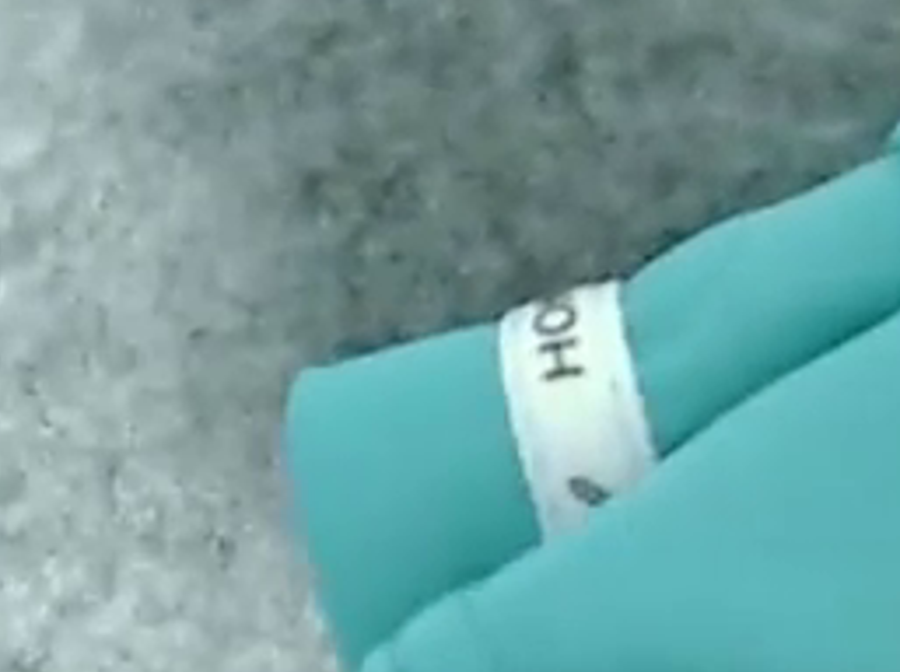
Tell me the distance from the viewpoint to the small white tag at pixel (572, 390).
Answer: 12.3 centimetres
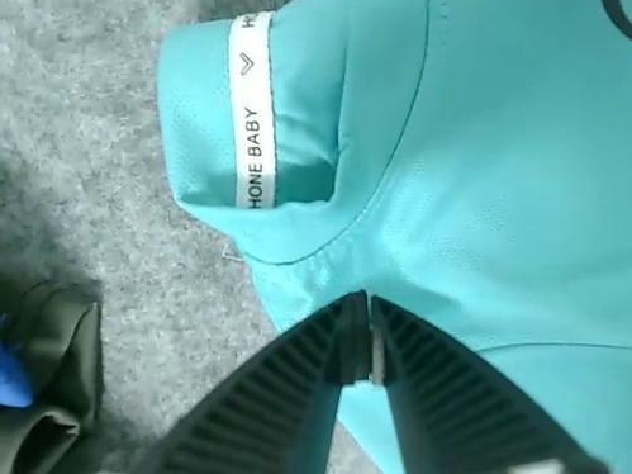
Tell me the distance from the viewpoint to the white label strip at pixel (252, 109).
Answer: 14.4 centimetres
